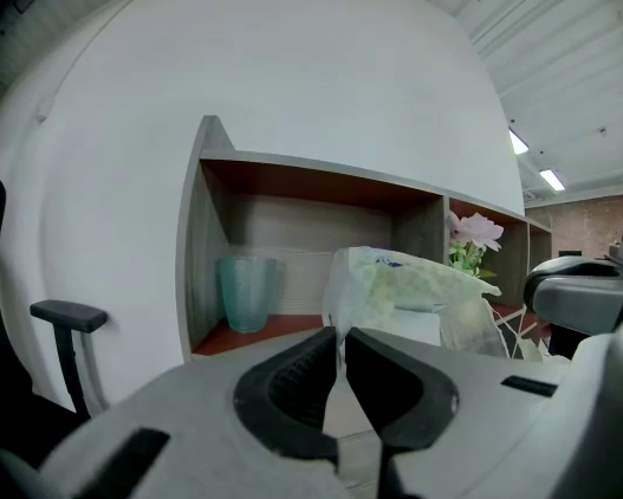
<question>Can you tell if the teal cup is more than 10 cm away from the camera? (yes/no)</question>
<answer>Yes.</answer>
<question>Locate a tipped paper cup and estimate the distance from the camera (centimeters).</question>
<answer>I don't see a tipped paper cup.</answer>
